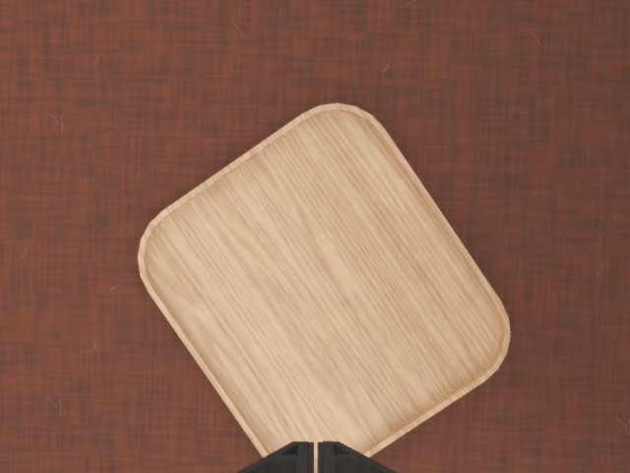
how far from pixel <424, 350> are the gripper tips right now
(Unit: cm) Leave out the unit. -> 27.6
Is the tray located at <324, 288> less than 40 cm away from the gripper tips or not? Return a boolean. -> true
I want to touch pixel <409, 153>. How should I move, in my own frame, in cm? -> 7.7 right; 12.1 up; 25.9 forward
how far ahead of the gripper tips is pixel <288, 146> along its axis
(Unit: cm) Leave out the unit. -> 25.8
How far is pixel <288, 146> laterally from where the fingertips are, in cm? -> 2.1 left
